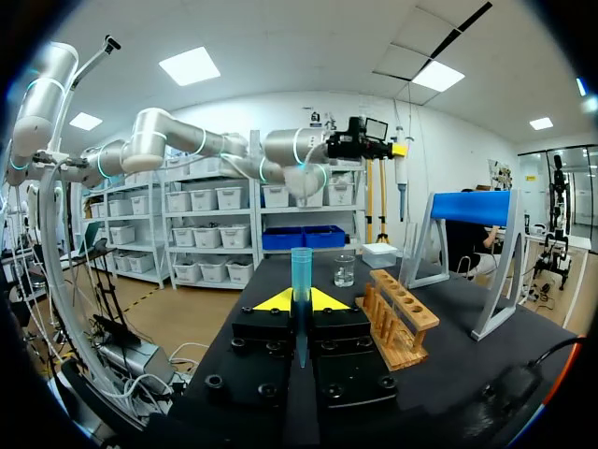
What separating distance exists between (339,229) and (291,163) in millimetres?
1776

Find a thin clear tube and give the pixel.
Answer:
(301, 271)

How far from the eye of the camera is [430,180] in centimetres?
256.3

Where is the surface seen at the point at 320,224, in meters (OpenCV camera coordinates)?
(0.223, 0.071, 2.568)

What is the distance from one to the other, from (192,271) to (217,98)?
2.41 meters

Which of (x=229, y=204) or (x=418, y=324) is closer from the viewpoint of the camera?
(x=418, y=324)

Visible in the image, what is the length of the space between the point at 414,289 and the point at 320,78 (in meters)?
2.58

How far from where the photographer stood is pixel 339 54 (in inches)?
62.17

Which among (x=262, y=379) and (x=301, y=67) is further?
(x=301, y=67)

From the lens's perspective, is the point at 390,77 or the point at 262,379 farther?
the point at 390,77

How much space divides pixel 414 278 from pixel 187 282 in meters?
2.37

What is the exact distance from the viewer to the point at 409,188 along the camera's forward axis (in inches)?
100.47

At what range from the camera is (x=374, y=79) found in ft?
6.64

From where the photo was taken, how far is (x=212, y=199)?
6.659ft

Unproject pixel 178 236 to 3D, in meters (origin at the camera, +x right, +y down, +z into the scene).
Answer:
(-1.487, 0.212, 2.028)

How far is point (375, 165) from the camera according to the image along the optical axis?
2.46 m

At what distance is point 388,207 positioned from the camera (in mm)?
2545

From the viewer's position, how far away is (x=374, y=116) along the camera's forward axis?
2.47 m
